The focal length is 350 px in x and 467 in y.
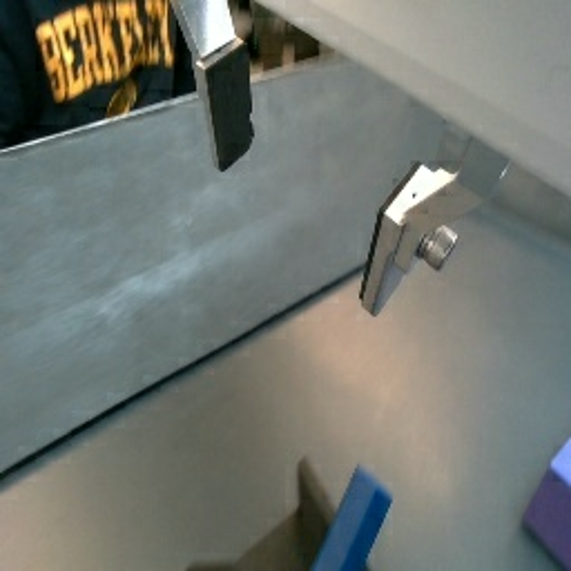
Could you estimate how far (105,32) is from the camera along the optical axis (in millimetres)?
629

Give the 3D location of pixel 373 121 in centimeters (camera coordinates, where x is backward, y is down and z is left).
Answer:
(-47.1, -16.7, -12.8)

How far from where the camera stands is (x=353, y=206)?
1.423ft

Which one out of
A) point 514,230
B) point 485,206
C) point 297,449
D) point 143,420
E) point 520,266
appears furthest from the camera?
point 485,206

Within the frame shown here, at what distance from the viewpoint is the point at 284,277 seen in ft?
1.265

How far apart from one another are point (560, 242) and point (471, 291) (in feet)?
0.480

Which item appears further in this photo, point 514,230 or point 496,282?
point 514,230

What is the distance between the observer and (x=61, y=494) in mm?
270

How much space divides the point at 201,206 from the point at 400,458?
0.858 feet

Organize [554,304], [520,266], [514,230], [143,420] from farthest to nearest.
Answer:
1. [514,230]
2. [520,266]
3. [554,304]
4. [143,420]

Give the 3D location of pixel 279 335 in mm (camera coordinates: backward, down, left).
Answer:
(-363, 40, -1)

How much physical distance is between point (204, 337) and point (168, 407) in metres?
0.060

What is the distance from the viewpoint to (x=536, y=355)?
326 mm

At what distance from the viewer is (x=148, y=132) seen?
36.7cm

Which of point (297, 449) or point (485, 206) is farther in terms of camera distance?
point (485, 206)

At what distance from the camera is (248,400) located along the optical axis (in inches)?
12.43

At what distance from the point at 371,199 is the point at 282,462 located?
278 millimetres

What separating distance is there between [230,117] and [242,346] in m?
0.231

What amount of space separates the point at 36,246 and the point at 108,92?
440 millimetres

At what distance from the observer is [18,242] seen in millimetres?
312

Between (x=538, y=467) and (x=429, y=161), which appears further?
(x=429, y=161)

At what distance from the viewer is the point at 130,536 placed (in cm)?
24.8

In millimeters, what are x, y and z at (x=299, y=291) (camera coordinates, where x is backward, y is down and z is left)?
(-389, 5, -23)
